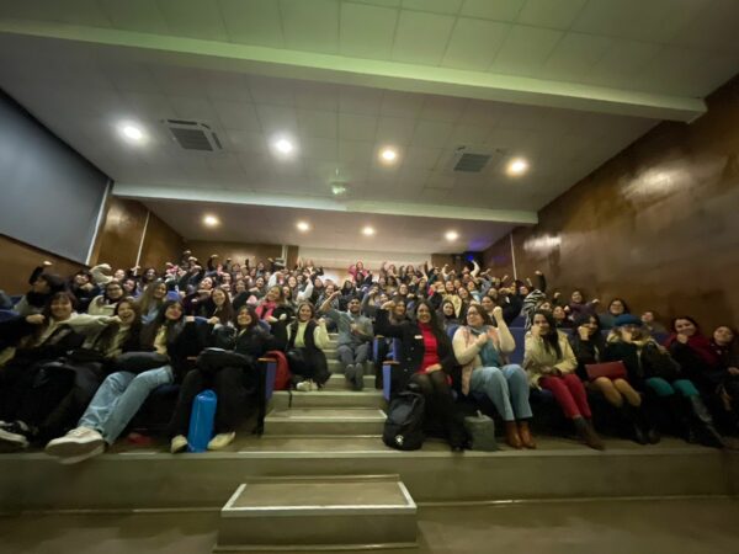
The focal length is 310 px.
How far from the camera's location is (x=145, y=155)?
5.00 m

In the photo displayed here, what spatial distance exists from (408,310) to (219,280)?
3.82 metres

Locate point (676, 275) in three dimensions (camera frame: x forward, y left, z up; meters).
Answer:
(3.73, -3.66, 0.02)

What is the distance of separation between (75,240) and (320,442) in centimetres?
545

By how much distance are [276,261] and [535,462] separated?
22.7 feet

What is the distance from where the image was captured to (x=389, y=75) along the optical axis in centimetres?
317

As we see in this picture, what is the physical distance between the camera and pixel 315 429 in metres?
2.40

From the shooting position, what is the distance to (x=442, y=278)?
612 centimetres

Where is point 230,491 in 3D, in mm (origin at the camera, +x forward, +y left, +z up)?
(1897, 840, -1303)

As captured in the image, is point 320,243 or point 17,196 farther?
point 320,243

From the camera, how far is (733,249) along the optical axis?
125 inches

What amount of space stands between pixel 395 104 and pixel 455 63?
2.75 feet

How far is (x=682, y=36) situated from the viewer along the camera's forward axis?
2.91 meters

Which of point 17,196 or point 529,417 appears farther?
point 17,196

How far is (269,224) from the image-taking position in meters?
7.44

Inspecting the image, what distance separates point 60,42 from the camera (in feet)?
9.67

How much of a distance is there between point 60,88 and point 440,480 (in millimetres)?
5686

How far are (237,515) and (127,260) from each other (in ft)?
21.1

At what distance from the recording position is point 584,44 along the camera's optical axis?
3.01 metres

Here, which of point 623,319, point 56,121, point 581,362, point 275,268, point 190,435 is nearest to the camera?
point 190,435

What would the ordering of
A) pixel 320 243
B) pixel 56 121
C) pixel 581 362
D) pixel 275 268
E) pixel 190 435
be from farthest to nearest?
pixel 320 243 → pixel 275 268 → pixel 56 121 → pixel 581 362 → pixel 190 435

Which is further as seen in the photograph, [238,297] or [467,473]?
[238,297]

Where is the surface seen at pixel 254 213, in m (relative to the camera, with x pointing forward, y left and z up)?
(6.80, 2.50, 1.38)
